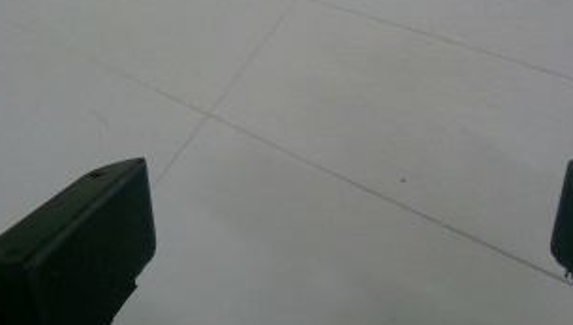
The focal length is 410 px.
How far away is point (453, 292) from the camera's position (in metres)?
0.16

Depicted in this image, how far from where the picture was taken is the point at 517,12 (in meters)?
0.20

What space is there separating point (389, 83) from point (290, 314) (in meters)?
0.12

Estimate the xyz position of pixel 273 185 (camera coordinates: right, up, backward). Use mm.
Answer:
(-6, -10, -193)

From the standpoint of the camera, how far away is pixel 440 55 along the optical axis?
0.20 m

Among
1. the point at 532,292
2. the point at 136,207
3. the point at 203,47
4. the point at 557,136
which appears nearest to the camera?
the point at 136,207

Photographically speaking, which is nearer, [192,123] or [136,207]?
[136,207]

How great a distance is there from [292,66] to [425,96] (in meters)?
0.07

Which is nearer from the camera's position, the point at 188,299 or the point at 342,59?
the point at 188,299

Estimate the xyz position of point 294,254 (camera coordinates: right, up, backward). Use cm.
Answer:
(0.4, -4.0, -17.7)

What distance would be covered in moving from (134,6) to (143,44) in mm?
37

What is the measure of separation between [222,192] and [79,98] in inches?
4.45

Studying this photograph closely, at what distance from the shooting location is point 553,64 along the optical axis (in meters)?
0.19

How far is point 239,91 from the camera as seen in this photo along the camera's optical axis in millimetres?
221

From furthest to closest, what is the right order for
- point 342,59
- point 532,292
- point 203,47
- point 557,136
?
point 203,47 → point 342,59 → point 557,136 → point 532,292

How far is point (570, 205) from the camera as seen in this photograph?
3.22 inches

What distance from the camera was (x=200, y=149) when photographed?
0.21 meters

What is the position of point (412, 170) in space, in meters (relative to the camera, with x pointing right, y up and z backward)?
(0.057, -0.003, -0.181)

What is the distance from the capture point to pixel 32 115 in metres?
0.25

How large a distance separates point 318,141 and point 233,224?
56 mm

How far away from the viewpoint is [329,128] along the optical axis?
19.9 cm

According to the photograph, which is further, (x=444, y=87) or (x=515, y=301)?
(x=444, y=87)

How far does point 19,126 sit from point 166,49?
9.4cm
